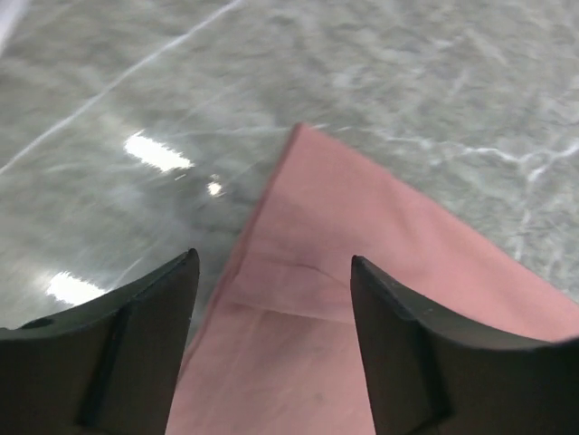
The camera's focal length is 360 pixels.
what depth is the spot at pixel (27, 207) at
~173 mm
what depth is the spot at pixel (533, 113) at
~259 mm
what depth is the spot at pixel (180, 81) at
~188 mm
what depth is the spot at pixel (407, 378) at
~80 mm
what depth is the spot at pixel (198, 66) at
~190 mm
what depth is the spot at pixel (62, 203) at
~177 mm
